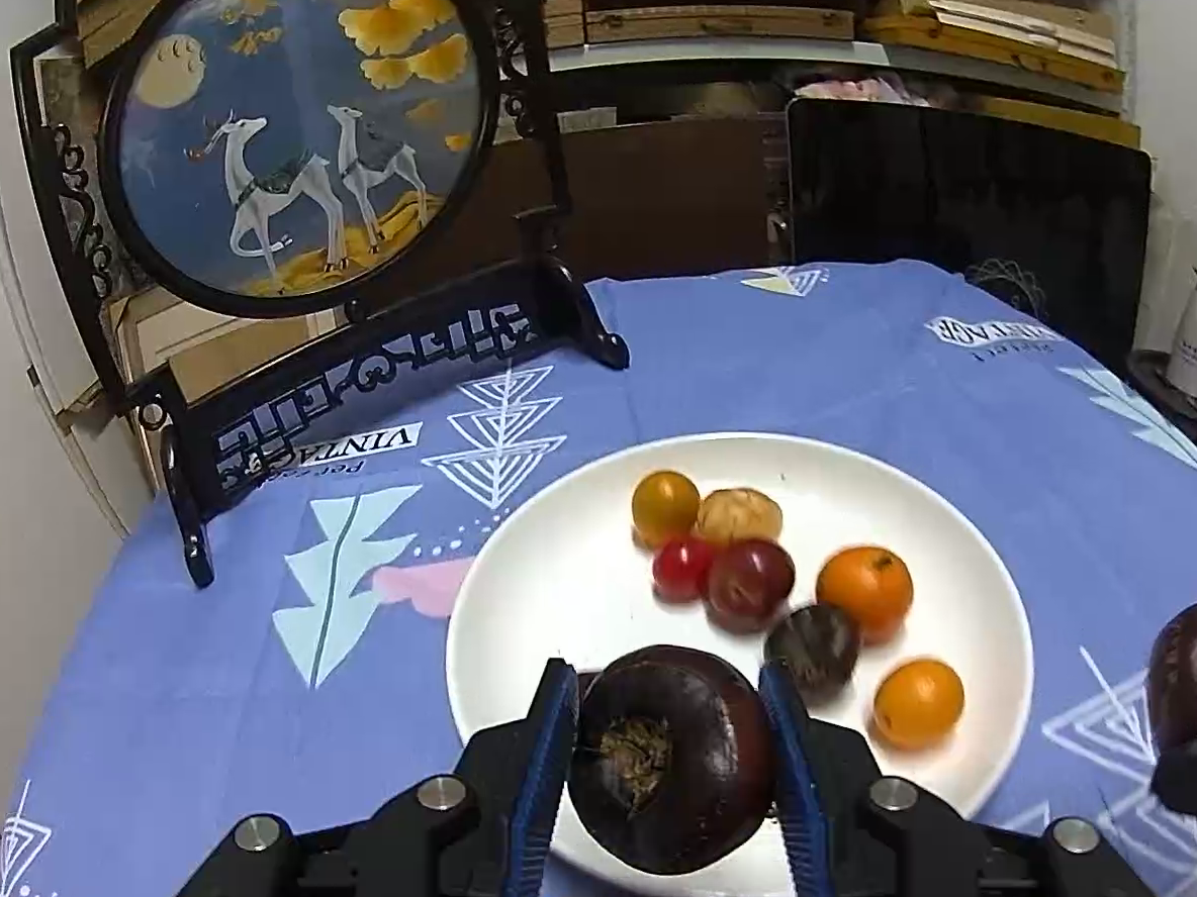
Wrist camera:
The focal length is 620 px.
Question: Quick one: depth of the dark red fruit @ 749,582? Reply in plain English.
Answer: The dark red fruit @ 749,582 has a depth from the camera of 26.3 cm.

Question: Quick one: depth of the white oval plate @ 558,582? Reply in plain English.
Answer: The white oval plate @ 558,582 has a depth from the camera of 30.4 cm.

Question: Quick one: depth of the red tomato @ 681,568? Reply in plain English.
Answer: The red tomato @ 681,568 has a depth from the camera of 28.6 cm.

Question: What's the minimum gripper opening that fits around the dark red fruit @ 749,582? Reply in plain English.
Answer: The physical width of the dark red fruit @ 749,582 comes out to 3.5 cm.

